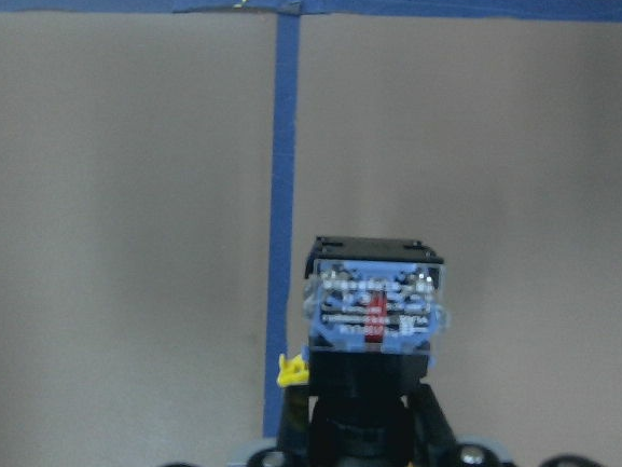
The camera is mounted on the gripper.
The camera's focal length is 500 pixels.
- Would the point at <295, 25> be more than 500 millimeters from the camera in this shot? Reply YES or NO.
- NO.
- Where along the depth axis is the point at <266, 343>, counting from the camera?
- Around 22.5 centimeters.
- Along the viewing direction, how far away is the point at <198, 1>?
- Around 21.7 centimeters.
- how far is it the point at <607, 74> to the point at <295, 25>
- Around 13.3 centimeters.
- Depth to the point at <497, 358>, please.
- Around 21.9 centimeters.
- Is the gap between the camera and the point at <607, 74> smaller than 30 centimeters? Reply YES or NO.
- YES.
